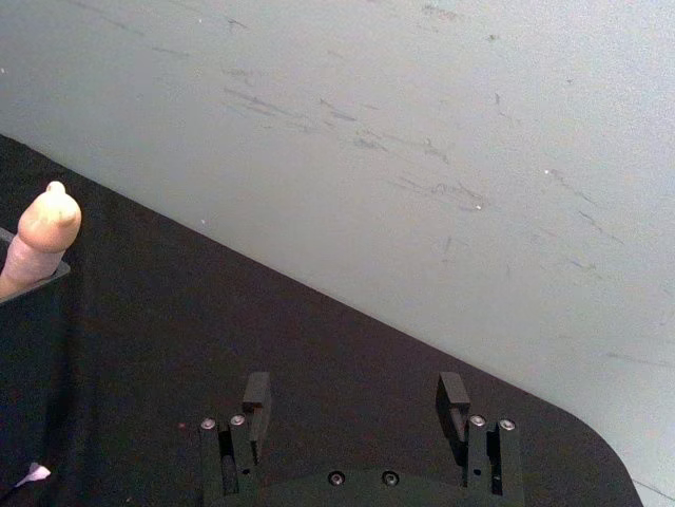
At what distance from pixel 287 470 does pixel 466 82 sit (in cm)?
32.8

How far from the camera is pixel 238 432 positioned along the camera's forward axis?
0.432ft

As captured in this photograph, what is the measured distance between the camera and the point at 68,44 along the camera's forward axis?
1.444ft

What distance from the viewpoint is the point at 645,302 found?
37.1 centimetres

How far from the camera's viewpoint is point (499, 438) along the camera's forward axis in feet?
0.419

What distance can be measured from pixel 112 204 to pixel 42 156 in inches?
4.88

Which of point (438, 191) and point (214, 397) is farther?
point (438, 191)

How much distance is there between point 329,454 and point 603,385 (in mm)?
297

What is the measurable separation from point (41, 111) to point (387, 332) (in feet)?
1.538

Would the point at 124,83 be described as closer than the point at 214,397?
No

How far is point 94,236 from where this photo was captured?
0.394 m

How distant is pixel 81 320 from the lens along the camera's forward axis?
1.002 ft

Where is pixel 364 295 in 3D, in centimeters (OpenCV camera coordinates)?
(3.1, 4.4, 44.5)

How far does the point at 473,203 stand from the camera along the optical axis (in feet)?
1.252

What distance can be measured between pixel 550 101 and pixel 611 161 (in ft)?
0.232

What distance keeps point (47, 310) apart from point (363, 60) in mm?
312

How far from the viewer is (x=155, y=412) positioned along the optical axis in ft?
0.874

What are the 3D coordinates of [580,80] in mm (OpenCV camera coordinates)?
(194, -137, 326)

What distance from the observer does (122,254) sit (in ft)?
1.266

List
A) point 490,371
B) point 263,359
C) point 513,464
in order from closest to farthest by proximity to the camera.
point 513,464 → point 263,359 → point 490,371

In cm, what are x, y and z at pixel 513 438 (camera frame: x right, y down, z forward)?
(5.6, 5.8, 12.9)

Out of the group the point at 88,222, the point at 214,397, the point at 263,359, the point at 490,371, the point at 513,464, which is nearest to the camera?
the point at 513,464

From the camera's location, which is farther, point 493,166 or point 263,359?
point 493,166
